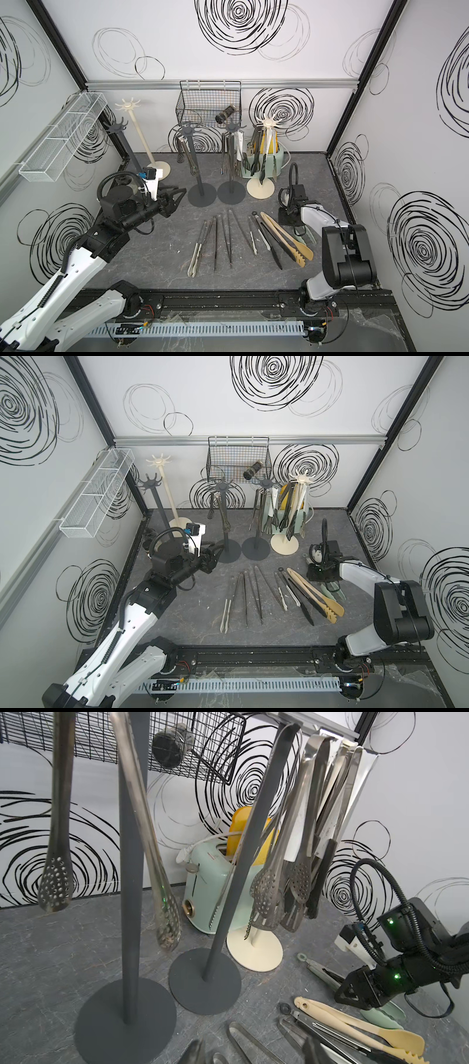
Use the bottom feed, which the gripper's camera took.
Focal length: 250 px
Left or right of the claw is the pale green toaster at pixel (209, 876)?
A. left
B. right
A
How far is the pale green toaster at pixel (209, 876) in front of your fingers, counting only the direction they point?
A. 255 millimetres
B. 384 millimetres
B
